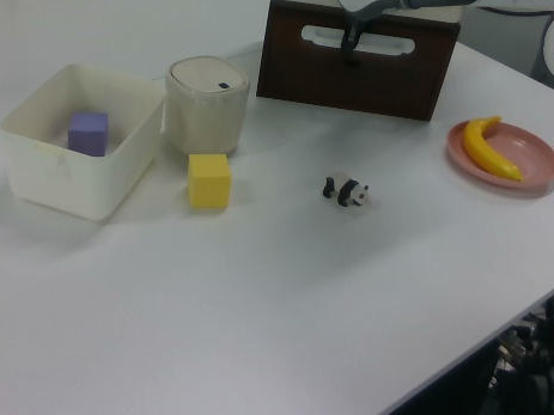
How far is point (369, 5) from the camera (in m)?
0.994
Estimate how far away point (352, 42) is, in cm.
122.7
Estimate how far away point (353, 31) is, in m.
1.223
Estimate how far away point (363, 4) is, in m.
1.000
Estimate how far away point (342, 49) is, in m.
1.320
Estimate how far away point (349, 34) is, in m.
1.236
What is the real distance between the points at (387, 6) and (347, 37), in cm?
25.4
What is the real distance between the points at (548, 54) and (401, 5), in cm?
26.8
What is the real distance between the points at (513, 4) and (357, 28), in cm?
39.9
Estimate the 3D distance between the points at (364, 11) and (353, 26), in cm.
21.4
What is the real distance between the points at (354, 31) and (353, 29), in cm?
0.5
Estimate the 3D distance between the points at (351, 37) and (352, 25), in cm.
2.1
